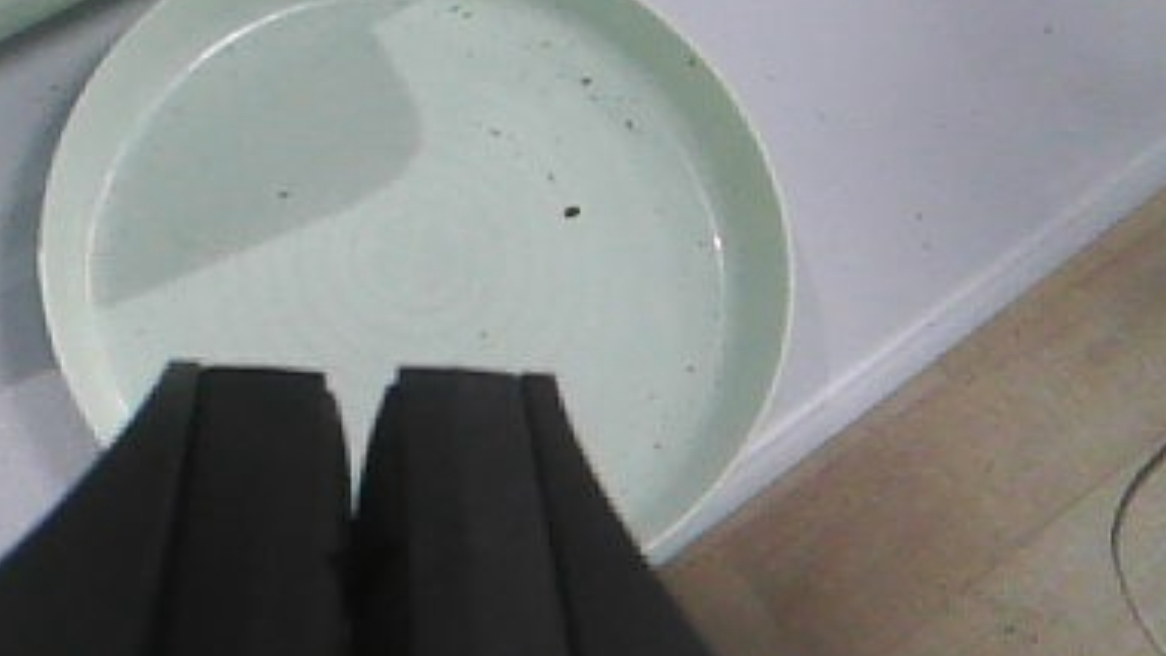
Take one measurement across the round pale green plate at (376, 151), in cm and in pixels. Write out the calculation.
Physical size ≈ 18.4 cm
Opposite edges: (62, 140), (790, 283)
Size in pixels = sqrt((790 - 62)^2 + (283 - 140)^2) = 742 px
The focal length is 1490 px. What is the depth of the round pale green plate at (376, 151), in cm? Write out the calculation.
Depth = focal length * physical size / size in pixels = 1490 * 18.4 / 742 = 36.9 cm
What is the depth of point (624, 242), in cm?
38.7
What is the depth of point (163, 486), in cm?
9.5
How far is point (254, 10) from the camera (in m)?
0.406
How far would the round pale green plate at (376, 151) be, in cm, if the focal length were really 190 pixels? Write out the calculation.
Depth = focal length * physical size / size in pixels = 190 * 18.4 / 742 = 4.7 cm
